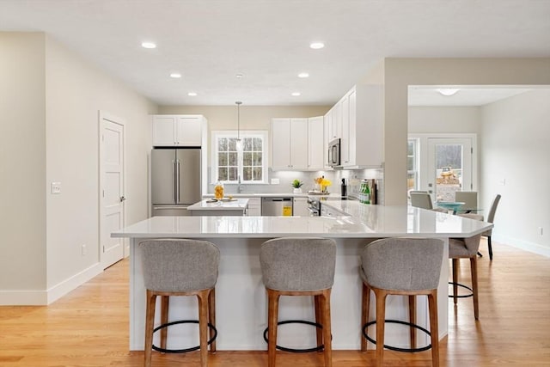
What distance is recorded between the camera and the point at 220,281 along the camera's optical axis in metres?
2.66

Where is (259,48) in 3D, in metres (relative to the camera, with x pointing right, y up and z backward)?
(-0.16, 1.44, -4.04)

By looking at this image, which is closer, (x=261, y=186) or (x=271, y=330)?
(x=271, y=330)

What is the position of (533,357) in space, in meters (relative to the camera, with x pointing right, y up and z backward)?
(1.75, -1.18, -2.56)

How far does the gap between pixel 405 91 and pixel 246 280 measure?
299cm

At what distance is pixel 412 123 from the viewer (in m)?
7.45

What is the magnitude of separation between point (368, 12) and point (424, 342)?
260cm

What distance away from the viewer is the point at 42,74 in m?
3.66

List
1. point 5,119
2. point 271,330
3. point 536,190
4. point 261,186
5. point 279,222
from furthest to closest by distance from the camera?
1. point 261,186
2. point 536,190
3. point 5,119
4. point 279,222
5. point 271,330

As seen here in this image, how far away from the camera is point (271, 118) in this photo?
288 inches

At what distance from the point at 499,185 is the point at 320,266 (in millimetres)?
6033

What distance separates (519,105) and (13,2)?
6998 mm

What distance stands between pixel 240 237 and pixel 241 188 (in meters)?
5.12

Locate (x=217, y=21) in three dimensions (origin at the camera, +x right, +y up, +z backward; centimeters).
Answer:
(-50, 143, -334)

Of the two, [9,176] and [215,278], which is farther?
[9,176]

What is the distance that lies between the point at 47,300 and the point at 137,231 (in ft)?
6.53

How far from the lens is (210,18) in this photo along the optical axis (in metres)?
3.28

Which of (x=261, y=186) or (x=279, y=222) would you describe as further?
(x=261, y=186)

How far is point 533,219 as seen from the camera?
6000 mm

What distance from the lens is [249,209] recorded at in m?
6.90

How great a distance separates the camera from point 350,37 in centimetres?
371

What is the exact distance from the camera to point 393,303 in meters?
2.68

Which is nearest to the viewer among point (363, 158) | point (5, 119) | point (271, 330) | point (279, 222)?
point (271, 330)
